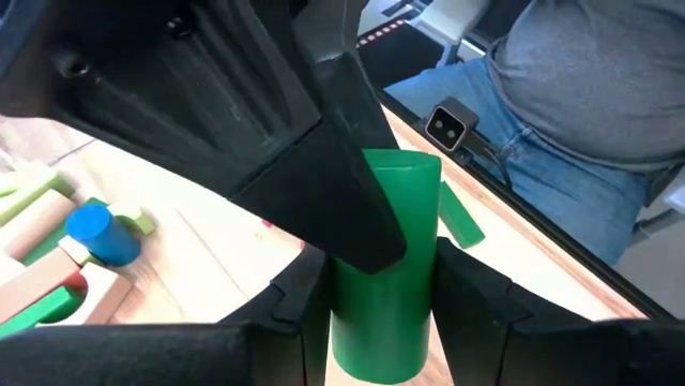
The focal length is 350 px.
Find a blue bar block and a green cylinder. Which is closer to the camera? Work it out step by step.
Blue bar block: pixel (93, 228), depth ≈ 25.9 cm
Green cylinder: pixel (381, 306), depth ≈ 8.9 cm
Depths: 8.9 < 25.9
Closer: green cylinder
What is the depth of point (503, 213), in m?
0.38
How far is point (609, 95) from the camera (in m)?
0.53
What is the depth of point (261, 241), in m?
0.33
